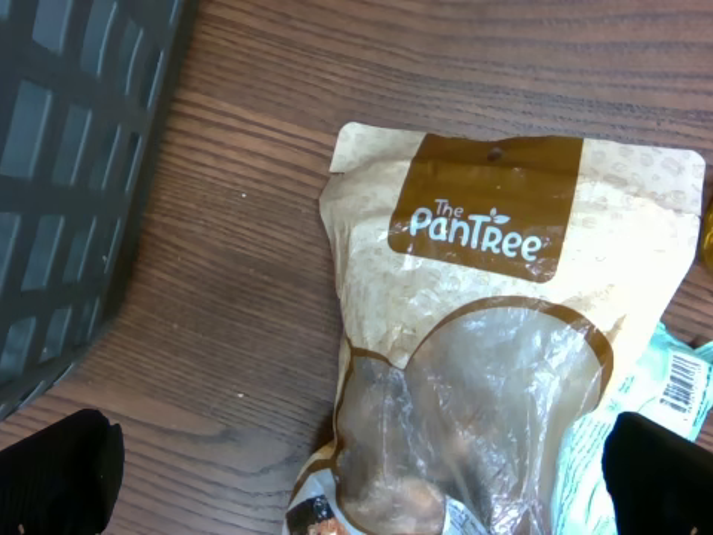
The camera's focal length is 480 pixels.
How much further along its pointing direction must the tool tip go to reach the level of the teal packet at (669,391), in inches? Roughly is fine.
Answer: Approximately 4 in.
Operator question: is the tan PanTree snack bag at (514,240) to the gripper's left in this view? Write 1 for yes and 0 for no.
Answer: 0
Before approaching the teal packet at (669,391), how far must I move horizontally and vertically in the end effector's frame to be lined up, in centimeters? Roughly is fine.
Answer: Right: 15 cm, then down: 7 cm.
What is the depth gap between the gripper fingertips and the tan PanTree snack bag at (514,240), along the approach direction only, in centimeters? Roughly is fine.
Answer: Approximately 11 cm.
